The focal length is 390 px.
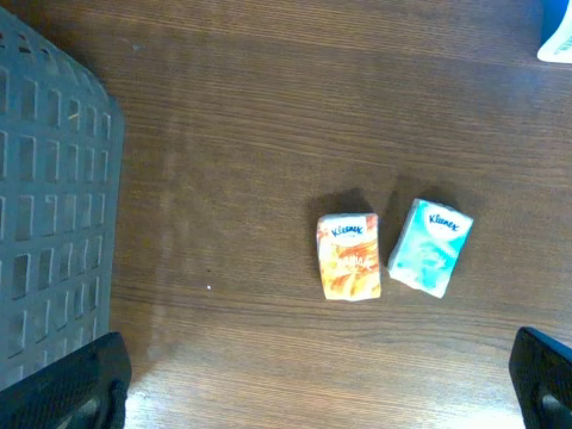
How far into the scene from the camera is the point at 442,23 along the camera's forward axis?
347 millimetres

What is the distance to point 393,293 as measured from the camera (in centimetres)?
36.4

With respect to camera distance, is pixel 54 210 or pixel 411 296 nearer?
pixel 54 210

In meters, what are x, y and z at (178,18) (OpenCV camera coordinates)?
(-0.102, -0.187, 0.379)

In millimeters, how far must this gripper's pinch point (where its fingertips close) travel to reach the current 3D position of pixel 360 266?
253

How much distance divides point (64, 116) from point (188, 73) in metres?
0.135

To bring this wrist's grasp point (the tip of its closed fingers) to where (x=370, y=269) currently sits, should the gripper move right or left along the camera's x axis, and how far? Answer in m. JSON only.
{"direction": "right", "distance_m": 0.067}

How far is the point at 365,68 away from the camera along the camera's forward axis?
35.8 cm

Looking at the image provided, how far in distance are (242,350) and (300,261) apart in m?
0.107

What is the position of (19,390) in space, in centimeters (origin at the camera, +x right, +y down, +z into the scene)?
(-4.6, 3.1, 7.1)

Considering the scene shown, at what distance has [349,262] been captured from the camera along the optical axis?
343mm

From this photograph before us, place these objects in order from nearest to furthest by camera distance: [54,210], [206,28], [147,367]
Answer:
1. [54,210]
2. [206,28]
3. [147,367]

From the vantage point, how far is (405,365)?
1.201ft

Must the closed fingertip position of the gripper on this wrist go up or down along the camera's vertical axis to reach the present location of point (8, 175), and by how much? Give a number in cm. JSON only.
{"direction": "up", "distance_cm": 5.6}

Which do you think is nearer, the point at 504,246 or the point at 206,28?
the point at 504,246

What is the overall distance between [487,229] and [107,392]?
348mm

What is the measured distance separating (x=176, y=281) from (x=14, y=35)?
23.5 centimetres

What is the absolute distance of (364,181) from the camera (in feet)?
1.191

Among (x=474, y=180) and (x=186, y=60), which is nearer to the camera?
(x=474, y=180)

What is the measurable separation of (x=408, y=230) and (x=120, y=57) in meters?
0.318

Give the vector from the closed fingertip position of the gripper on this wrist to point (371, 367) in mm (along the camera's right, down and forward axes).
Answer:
(75, 116, 276)

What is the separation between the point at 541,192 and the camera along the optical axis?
342 mm

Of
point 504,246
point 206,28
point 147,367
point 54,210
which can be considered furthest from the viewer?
point 147,367

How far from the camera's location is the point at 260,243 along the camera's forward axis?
0.379 metres

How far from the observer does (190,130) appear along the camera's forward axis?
1.255 ft

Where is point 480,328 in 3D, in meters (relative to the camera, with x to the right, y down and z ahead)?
(0.188, 0.110, 0.355)

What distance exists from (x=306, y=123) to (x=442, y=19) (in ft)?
0.521
